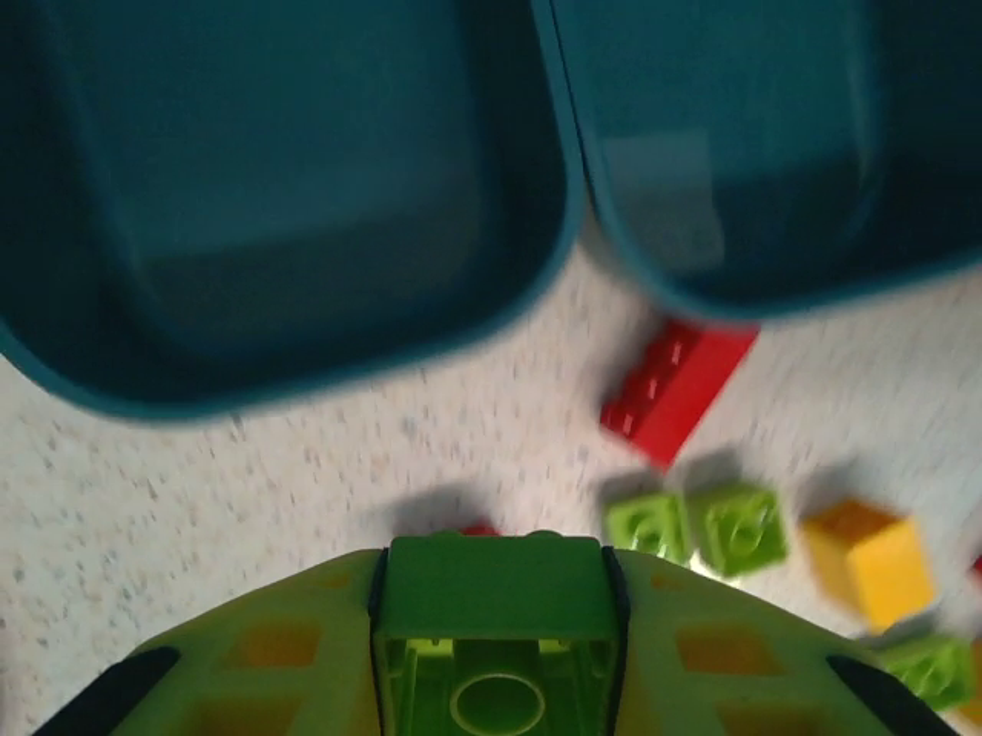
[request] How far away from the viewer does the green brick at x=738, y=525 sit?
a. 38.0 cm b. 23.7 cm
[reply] b
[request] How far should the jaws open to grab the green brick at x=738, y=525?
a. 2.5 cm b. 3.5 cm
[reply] b
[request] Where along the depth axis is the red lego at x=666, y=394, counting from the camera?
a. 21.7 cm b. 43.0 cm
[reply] a
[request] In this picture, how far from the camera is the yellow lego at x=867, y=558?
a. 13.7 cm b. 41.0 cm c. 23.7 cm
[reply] c
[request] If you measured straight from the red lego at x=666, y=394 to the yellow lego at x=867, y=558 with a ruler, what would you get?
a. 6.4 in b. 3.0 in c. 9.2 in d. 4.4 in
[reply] d
